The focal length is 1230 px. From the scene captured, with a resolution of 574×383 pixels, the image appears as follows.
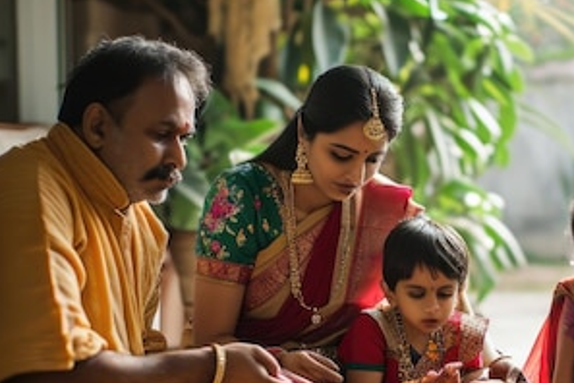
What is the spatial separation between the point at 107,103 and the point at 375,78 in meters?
0.95

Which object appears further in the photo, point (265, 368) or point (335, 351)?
point (335, 351)

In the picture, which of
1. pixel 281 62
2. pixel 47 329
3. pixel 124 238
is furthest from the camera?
pixel 281 62

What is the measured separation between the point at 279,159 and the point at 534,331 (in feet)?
13.9

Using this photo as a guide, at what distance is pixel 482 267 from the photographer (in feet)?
20.2

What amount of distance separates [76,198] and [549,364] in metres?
1.68

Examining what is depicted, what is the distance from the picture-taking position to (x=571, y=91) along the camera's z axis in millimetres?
11054

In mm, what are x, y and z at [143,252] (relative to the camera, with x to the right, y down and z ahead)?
(-398, 171, 3491)

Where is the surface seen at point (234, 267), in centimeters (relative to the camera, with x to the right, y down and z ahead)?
(-16, 24, 384)

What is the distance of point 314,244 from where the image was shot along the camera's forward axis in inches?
154

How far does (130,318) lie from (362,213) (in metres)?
0.99

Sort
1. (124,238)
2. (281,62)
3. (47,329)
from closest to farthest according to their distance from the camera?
1. (47,329)
2. (124,238)
3. (281,62)

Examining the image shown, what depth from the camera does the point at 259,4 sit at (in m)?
5.71

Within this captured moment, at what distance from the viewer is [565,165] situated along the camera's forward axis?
1115 centimetres

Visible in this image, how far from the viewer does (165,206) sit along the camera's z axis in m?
5.55

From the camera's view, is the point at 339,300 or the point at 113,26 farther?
the point at 113,26

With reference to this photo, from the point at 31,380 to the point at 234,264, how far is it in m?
1.08

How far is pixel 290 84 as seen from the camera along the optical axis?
5804 millimetres

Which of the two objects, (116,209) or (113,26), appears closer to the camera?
(116,209)

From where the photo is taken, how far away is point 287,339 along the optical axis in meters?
3.91

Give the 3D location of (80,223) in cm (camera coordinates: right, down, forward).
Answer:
(-51, 8, 309)

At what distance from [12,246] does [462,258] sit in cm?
143

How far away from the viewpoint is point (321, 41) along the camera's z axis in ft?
18.6
